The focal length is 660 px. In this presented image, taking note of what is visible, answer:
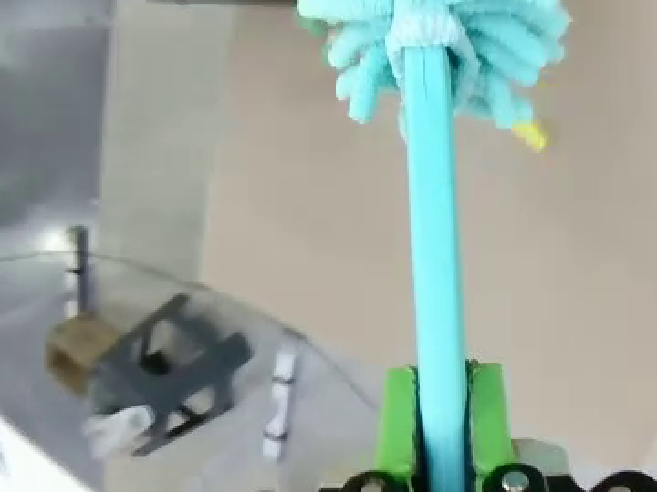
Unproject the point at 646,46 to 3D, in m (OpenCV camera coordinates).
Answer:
(0.287, -0.181, 0.535)

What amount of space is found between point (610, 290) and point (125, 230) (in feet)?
6.324

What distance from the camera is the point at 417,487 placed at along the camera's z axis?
0.392 feet

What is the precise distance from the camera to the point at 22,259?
2663 millimetres

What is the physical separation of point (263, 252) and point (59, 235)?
1.937 meters

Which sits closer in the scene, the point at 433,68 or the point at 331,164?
the point at 433,68

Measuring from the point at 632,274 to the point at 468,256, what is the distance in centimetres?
17.2

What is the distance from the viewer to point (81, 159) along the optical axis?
90.54 inches

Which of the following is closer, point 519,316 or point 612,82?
point 612,82

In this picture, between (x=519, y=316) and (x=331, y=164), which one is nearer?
(x=519, y=316)

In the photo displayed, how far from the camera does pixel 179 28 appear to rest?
1.903 meters

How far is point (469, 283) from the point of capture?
69.4 centimetres

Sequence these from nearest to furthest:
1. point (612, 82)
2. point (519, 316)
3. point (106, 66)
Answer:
point (612, 82), point (519, 316), point (106, 66)

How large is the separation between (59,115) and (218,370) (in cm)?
111.9

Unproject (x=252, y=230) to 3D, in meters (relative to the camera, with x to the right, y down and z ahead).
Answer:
(-0.093, -0.019, 0.812)

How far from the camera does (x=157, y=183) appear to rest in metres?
2.125

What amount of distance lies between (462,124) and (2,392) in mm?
3158

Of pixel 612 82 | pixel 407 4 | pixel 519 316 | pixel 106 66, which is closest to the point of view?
pixel 407 4

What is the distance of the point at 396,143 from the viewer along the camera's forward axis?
2.250ft

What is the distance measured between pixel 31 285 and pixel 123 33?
1.224 meters

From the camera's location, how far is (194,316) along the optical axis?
2173 mm

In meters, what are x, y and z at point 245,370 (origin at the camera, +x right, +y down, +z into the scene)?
(-0.276, 0.410, 2.147)

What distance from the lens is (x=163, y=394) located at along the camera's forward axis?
184.7 cm
